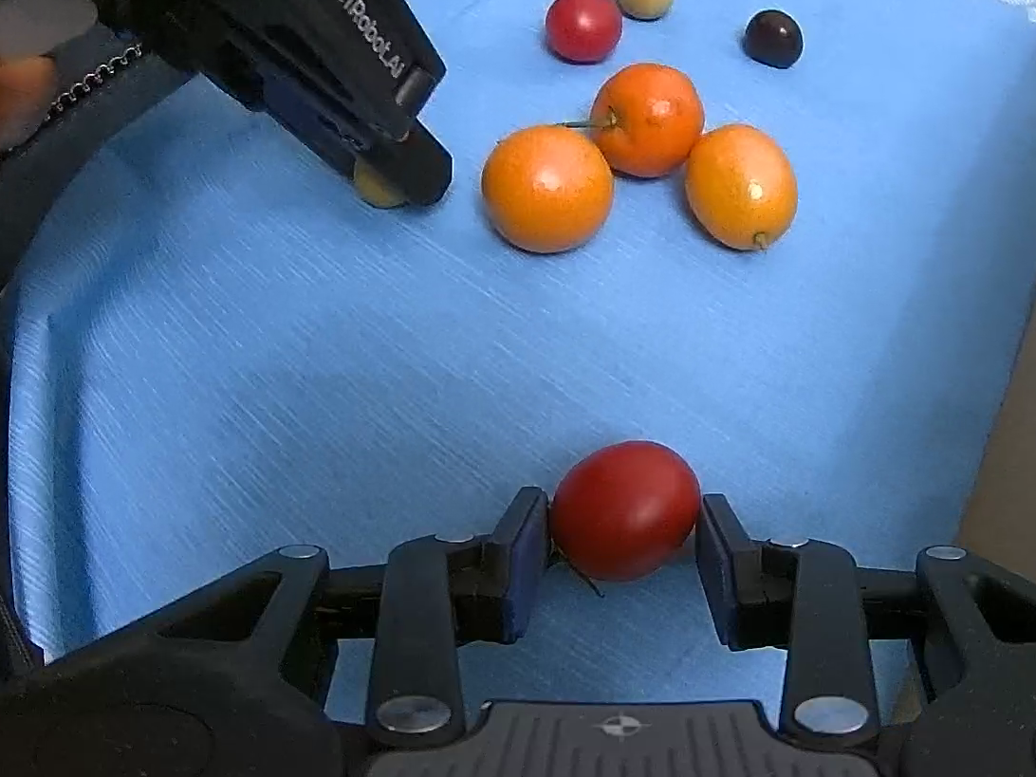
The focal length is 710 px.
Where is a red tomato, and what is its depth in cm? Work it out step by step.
Location: (628, 504)
Edge pixels: (568, 560), (681, 459)
Apparent size = sqrt((681 - 568)^2 + (560 - 459)^2) = 152 px
Physical size ≈ 3.0 cm
Distance = focal length * physical size / apparent size = 710 * 3.0 / 152 = 14.0 cm
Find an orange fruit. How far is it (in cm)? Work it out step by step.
Location: (548, 187)
Edge pixels: (481, 189), (613, 189)
Apparent size = 613 - 481 = 132 px
Physical size ≈ 3.9 cm
Distance = focal length * physical size / apparent size = 710 * 3.9 / 132 = 21.0 cm
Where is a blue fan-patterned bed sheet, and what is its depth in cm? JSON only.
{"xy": [249, 362], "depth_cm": 18.0}
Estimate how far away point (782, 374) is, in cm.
20.4
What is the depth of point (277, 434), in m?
0.171
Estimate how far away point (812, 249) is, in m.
0.235
